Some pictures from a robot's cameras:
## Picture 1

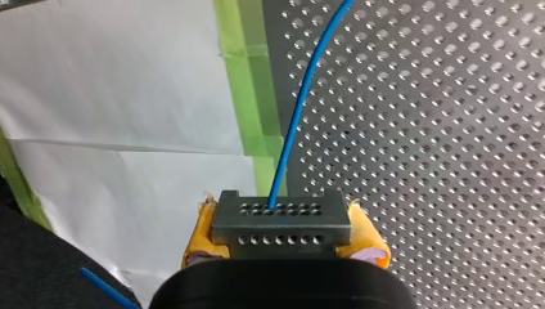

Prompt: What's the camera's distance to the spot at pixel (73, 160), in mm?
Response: 555 millimetres.

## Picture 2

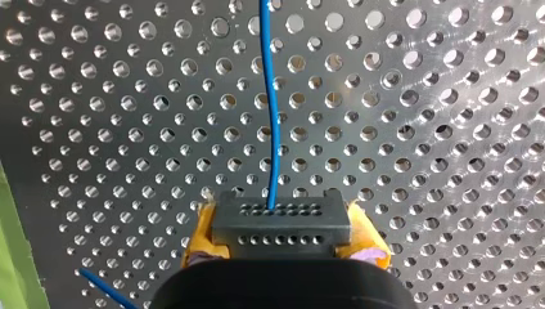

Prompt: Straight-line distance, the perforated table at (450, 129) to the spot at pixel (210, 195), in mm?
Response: 150 millimetres.

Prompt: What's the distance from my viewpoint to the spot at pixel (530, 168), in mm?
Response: 220 millimetres.

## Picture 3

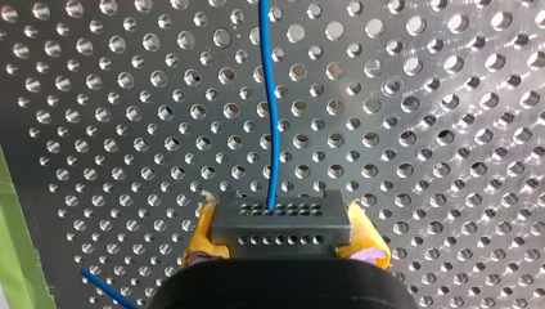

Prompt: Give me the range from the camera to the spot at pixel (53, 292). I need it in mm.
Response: 310 millimetres.

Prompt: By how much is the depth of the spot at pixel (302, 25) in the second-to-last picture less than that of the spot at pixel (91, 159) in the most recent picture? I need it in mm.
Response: 51 millimetres.

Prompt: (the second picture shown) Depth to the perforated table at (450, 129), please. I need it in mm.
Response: 218 millimetres.

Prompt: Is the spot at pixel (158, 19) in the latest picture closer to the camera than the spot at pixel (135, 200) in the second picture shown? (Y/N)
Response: Y.

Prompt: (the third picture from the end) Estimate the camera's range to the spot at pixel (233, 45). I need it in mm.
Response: 408 millimetres.

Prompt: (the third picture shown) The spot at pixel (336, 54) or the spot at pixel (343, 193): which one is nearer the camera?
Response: The spot at pixel (336, 54).

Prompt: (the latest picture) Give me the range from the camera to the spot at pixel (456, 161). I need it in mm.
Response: 223 millimetres.

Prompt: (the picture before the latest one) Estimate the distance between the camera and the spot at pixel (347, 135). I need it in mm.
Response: 224 millimetres.

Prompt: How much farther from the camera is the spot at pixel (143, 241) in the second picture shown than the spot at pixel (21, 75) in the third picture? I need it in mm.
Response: 43 millimetres.

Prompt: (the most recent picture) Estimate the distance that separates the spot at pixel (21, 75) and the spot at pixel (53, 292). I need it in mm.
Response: 176 millimetres.

